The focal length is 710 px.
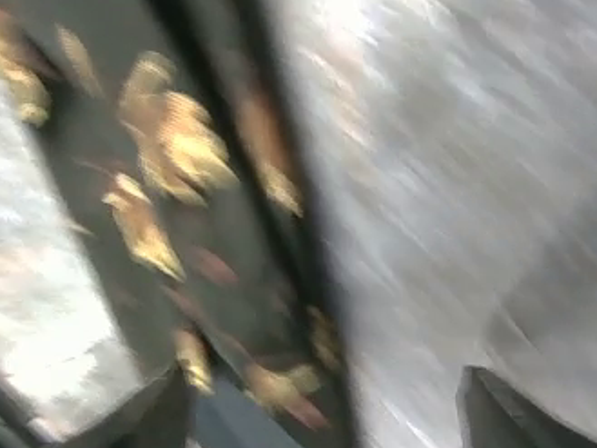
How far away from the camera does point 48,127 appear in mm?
162

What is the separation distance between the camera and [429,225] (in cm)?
13.8

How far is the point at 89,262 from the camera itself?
0.195 m

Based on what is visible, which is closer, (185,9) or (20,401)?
(185,9)

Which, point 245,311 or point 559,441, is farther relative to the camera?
point 245,311

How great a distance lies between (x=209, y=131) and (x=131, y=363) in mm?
139

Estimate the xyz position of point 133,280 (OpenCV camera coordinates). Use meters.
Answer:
(-0.043, 0.015, 0.190)

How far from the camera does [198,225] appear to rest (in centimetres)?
15.4

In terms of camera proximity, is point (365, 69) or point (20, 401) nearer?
point (365, 69)

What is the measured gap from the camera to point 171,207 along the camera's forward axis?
0.155 metres

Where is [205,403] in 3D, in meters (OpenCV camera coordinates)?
(-0.028, 0.055, 0.213)

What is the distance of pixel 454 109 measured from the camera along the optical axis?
0.119 metres

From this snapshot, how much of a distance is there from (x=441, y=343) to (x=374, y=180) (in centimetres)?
4.5

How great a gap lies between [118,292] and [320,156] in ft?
0.279

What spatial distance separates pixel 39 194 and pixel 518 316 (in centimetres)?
13.6

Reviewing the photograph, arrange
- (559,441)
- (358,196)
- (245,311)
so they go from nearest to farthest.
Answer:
(559,441) → (358,196) → (245,311)

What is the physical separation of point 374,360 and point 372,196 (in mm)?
53

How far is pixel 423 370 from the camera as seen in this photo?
16.9 cm

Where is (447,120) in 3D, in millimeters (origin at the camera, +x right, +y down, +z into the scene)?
(25, -17, 121)

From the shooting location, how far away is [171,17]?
122 mm

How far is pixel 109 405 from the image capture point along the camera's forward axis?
287 mm

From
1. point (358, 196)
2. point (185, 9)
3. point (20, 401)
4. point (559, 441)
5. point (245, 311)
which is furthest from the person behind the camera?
point (20, 401)
